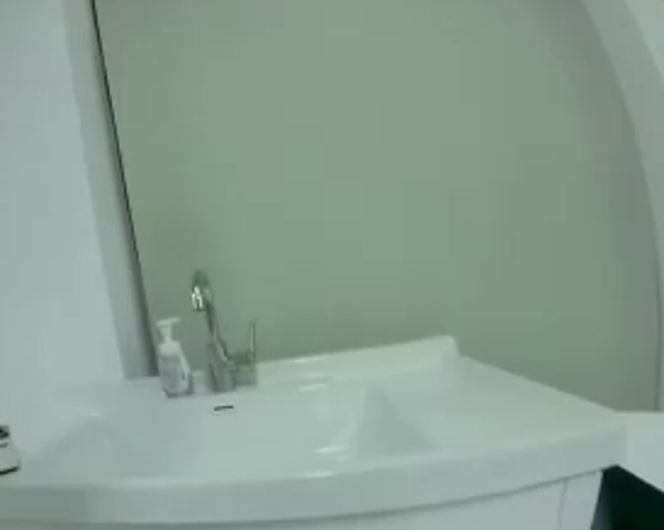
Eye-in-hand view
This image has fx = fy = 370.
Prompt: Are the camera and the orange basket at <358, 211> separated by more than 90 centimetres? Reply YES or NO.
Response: Not in view

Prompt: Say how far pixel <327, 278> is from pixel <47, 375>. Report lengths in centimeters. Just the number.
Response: 78.9

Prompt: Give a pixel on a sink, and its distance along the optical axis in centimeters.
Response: <314, 416>, 68.2 centimetres

